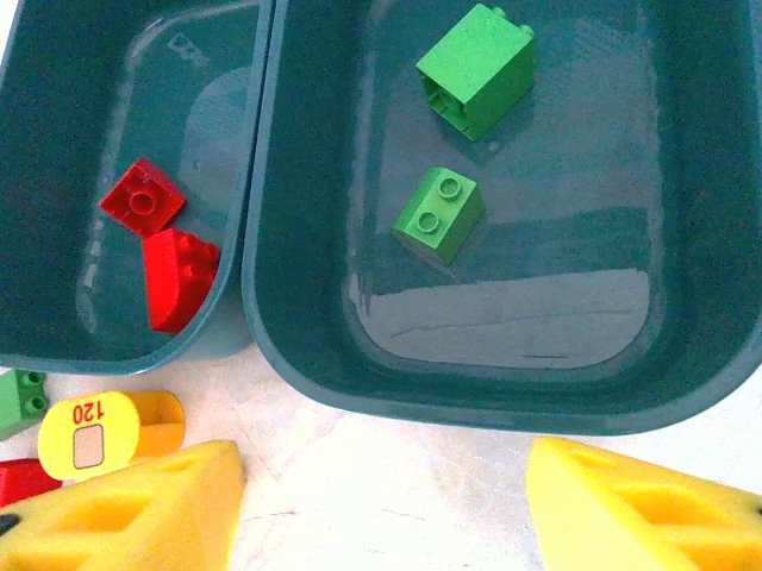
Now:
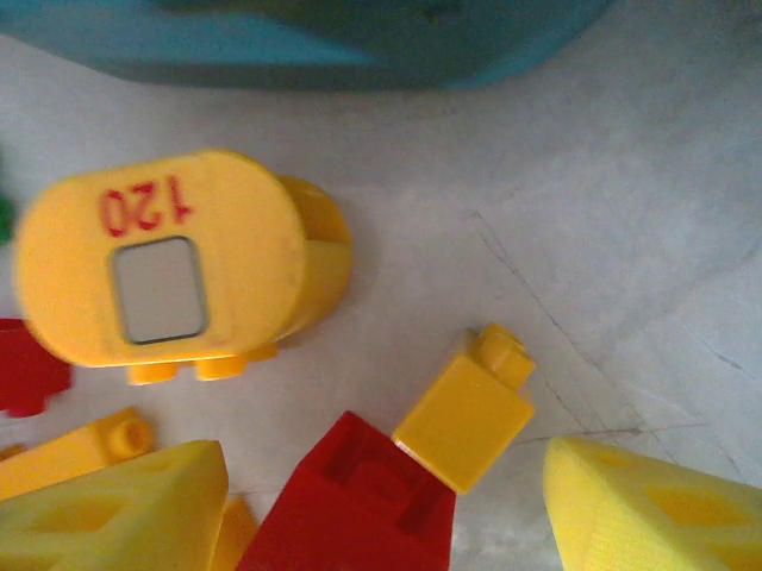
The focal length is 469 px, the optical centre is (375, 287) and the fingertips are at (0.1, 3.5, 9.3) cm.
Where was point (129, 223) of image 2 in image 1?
[82, 418]
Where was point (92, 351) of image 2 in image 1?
[61, 472]
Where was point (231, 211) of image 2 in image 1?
[116, 414]
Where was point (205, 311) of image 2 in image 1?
[103, 454]
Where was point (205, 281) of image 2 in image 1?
[104, 442]
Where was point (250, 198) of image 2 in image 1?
[122, 409]
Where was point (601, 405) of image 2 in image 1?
[279, 499]
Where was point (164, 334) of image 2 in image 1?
[87, 464]
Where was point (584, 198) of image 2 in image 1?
[272, 401]
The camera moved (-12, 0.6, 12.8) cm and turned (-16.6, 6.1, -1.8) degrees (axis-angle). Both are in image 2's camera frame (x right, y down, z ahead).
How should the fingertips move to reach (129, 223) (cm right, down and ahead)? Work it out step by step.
In image 1: (82, 418)
Lens distortion: too large to triangulate
Depth ≈ 8.8 cm
Right of the camera = (x − centre x) × depth / focal length = (129 − 375) × 8.8 / 469 = -4.6 cm
Down from the camera = (y − centre y) × depth / focal length = (223 − 287) × 8.8 / 469 = -1.2 cm
From the fingertips = (right, down, depth) − fingertips = (-4.6, -1.2, 8.8) − (0.1, 3.5, 9.3) = (-4.7, -4.7, -0.5) cm
Is that point where the fingertips would close? no
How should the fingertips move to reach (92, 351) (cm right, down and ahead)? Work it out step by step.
In image 1: (61, 472)
Lens distortion: too large to triangulate
Depth ≈ 9.2 cm
Right of the camera = (x − centre x) × depth / focal length = (92 − 375) × 9.2 / 469 = -5.6 cm
Down from the camera = (y − centre y) × depth / focal length = (351 − 287) × 9.2 / 469 = 1.3 cm
From the fingertips = (right, down, depth) − fingertips = (-5.6, 1.3, 9.2) − (0.1, 3.5, 9.3) = (-5.7, -2.2, -0.1) cm
Is that point where the fingertips would close? no
